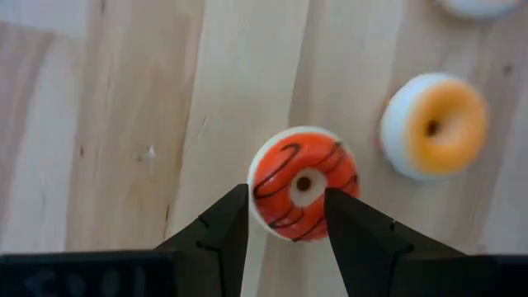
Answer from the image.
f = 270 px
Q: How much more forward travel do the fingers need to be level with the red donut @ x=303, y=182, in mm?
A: Approximately 10 millimeters
